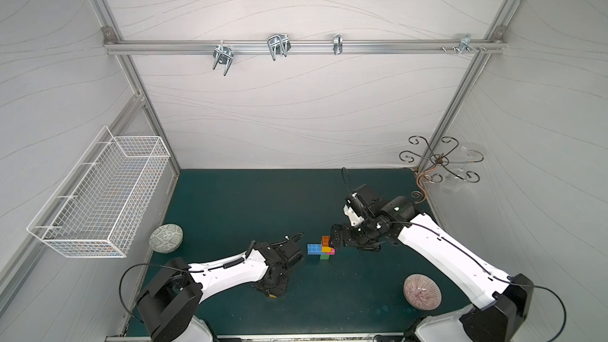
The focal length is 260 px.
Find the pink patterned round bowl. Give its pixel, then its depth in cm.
(421, 291), 85.0 cm
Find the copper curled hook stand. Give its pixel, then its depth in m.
(444, 158), 0.829 m
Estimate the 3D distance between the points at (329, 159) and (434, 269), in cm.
79.7
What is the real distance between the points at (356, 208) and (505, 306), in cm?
31.3
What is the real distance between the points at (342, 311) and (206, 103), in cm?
90.0
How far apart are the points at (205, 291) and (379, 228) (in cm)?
36.7
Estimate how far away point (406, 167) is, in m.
1.269
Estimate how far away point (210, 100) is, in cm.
99.0
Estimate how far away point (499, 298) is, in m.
0.412
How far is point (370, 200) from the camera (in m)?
0.594
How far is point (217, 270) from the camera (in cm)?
49.8
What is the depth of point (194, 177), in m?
1.203
